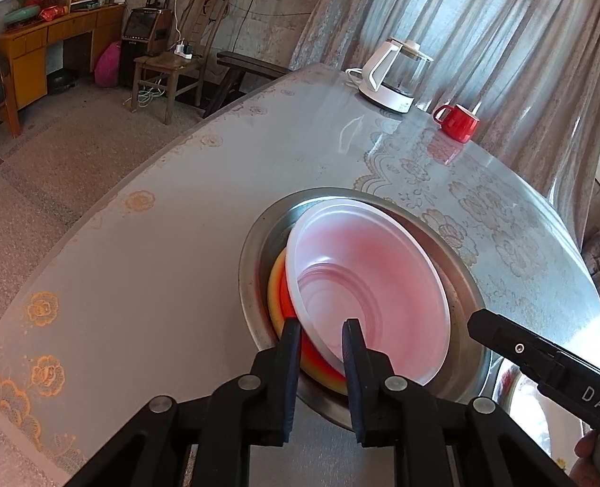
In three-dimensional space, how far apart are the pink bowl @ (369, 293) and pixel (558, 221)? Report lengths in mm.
910 mm
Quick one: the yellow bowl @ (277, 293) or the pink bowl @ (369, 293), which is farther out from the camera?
the pink bowl
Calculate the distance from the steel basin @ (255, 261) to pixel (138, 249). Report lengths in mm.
103 mm
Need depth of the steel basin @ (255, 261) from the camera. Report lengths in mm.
147 mm
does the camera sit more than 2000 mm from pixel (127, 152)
nope
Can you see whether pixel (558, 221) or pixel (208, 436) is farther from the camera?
pixel (558, 221)
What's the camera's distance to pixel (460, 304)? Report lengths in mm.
193 mm
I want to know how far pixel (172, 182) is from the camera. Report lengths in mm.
241 mm
